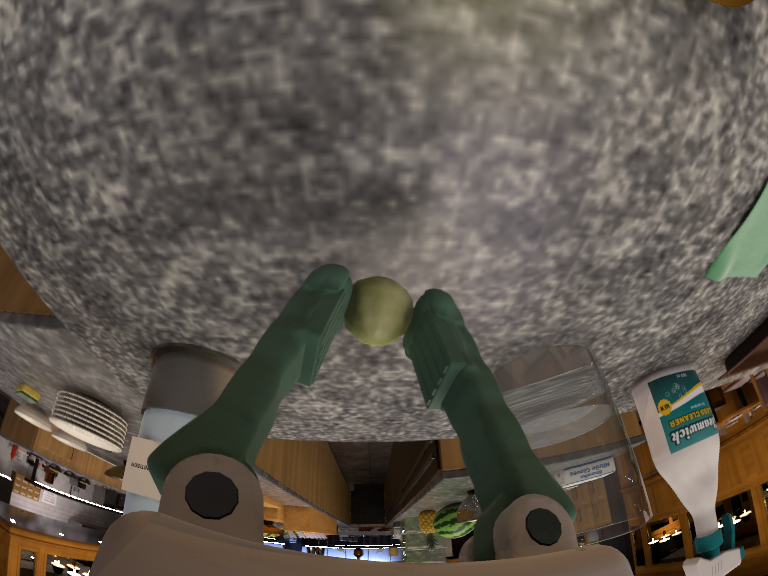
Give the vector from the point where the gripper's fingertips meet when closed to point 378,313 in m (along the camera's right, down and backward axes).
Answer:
(0.000, 0.000, 0.015)

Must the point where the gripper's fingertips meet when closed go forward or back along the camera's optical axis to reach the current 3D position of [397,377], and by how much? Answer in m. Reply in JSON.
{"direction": "forward", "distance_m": 0.130}

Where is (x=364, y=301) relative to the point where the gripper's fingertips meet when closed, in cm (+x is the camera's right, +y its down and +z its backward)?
(-0.5, -0.4, 1.3)

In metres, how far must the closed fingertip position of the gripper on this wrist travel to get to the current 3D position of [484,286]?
0.077

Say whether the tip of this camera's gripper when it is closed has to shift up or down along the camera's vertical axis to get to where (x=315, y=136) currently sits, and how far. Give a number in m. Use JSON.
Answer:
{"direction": "up", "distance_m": 0.065}

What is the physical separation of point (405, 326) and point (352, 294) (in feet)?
0.075

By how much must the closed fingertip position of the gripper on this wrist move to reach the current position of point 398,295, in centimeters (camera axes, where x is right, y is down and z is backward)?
(0.7, -0.6, 1.1)

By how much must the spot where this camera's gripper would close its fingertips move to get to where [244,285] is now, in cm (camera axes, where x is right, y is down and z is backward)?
(-7.4, -1.0, -4.4)

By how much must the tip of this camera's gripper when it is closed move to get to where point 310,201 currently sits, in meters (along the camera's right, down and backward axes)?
(-0.029, -0.045, -0.006)

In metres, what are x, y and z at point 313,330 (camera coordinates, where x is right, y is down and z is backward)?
(-0.020, 0.012, -0.095)

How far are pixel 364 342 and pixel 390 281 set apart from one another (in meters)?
0.025

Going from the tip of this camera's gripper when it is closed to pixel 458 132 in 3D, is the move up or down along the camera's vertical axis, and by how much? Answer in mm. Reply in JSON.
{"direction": "up", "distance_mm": 67}

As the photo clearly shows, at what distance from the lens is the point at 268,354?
0.084 meters

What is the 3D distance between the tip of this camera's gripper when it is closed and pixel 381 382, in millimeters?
152

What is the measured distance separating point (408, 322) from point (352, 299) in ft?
0.075

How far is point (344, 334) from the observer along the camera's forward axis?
0.217 meters

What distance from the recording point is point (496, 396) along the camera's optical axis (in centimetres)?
9.4

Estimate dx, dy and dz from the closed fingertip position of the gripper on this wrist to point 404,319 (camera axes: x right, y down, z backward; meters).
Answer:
(0.010, 0.003, 0.009)

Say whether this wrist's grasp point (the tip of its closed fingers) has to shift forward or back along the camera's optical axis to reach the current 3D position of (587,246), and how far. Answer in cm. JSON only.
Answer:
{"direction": "forward", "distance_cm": 2.8}

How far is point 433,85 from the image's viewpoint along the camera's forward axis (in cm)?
10.5
